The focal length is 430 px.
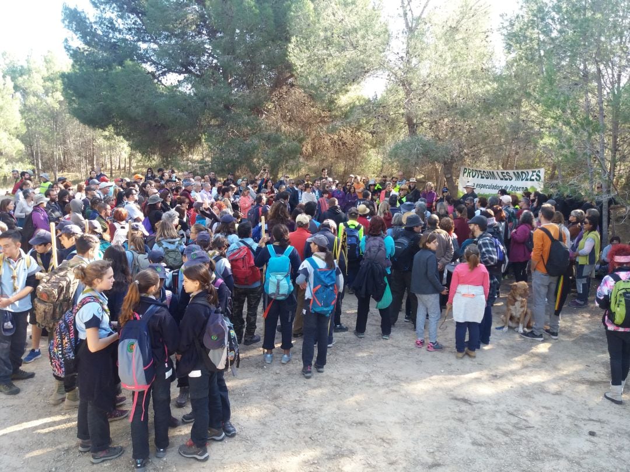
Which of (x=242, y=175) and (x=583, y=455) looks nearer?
(x=583, y=455)

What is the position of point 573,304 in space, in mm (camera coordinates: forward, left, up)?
(7703, -4624, -1228)

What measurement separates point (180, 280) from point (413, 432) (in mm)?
2720

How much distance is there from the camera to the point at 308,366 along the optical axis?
511cm

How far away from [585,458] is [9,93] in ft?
126

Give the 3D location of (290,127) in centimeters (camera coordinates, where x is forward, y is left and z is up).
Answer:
(1875, 106, 472)

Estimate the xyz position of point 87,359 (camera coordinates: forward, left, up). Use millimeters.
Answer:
(3420, 1807, -986)

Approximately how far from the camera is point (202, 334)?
350 centimetres

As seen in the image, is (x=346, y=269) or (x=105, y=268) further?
(x=346, y=269)

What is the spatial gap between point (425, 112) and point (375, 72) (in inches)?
99.3

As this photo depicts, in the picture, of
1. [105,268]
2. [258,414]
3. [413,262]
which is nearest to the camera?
[105,268]

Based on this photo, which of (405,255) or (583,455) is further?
(405,255)

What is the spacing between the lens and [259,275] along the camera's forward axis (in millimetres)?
5594

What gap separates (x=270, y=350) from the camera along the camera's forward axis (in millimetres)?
5457

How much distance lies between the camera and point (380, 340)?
20.6ft

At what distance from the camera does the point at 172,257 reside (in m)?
5.06

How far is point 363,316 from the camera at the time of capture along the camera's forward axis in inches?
249

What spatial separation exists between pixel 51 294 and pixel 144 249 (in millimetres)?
1198

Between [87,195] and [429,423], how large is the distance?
319 inches

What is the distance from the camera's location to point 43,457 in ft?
12.0

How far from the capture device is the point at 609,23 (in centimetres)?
786

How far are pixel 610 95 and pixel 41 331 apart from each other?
10067mm

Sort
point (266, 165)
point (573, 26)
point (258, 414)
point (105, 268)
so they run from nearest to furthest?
1. point (105, 268)
2. point (258, 414)
3. point (573, 26)
4. point (266, 165)
